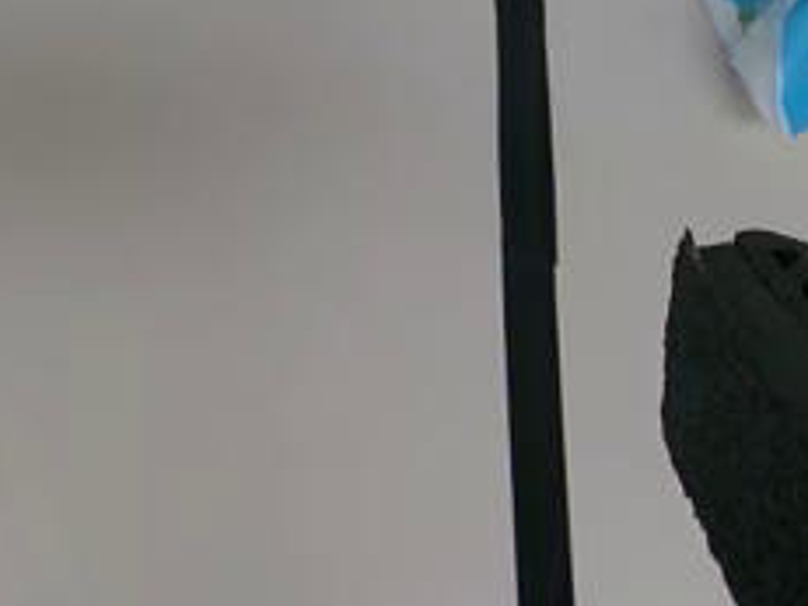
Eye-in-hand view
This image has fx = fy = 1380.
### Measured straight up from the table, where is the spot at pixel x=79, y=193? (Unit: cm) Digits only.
0.0

